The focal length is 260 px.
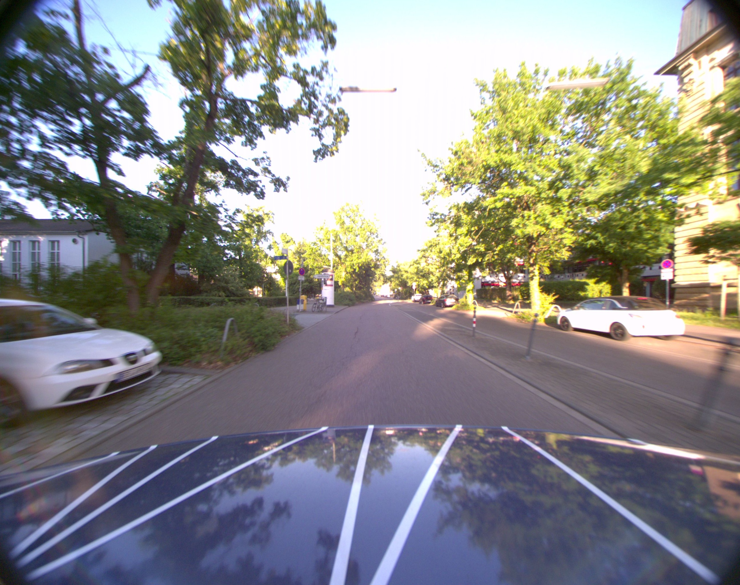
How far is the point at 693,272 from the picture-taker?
16089mm

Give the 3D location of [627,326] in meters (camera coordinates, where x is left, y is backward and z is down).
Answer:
(-8.11, -8.21, 0.98)

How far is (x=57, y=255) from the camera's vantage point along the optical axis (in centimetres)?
2327

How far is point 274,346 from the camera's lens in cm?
737

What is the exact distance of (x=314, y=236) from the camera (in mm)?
37859

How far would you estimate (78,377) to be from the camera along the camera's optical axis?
3231 millimetres

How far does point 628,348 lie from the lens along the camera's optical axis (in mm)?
8019

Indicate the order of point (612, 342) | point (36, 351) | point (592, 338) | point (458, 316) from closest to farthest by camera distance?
point (36, 351) < point (612, 342) < point (592, 338) < point (458, 316)

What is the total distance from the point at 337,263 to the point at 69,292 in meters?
36.2

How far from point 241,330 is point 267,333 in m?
0.74

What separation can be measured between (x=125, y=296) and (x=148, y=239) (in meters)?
20.4

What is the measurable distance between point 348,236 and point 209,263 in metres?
18.9

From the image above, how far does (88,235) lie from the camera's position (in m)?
23.2

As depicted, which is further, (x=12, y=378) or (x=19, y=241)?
(x=19, y=241)

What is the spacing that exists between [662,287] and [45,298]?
152 ft

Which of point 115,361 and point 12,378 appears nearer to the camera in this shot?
point 12,378

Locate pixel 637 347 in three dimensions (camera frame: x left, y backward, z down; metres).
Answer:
(-8.25, -8.05, 1.62)

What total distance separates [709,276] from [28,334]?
27.5 meters

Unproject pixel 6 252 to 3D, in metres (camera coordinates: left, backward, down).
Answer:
(32.50, -23.17, -3.80)

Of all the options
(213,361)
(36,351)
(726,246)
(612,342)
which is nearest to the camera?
(36,351)

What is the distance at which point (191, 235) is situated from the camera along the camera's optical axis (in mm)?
7194

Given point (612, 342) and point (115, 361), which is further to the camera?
point (612, 342)

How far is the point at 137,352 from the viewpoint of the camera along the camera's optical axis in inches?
163
